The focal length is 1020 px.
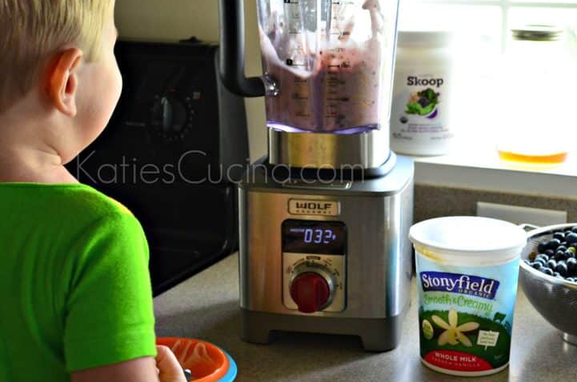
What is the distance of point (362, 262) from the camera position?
1.16 m

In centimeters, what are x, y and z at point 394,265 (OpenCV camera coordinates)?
(12, 8, 116)

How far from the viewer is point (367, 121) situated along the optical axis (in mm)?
1220

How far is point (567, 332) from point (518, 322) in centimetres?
11

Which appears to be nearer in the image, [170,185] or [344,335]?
[344,335]

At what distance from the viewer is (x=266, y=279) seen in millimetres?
1193

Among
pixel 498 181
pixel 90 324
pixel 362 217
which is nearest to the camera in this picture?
pixel 90 324

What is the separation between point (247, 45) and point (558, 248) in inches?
23.6

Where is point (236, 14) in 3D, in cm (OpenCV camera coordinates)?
(-6, -20, 116)

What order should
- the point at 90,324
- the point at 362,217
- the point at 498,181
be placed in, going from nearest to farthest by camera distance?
the point at 90,324, the point at 362,217, the point at 498,181

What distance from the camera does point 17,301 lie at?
2.49 feet

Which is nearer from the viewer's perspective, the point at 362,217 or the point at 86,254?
the point at 86,254

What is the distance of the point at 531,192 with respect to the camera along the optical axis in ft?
4.73

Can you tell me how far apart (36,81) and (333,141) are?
0.50 metres

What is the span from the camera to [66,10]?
0.74 m

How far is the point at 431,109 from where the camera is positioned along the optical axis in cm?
148

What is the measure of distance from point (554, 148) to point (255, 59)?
468 millimetres

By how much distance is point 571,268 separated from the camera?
45.7 inches

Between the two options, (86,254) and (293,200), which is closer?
(86,254)

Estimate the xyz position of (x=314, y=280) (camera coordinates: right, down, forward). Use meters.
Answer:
(0.03, 0.10, 1.17)

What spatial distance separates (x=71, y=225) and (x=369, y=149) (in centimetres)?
52

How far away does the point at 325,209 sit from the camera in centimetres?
115

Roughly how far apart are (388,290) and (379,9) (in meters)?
0.34
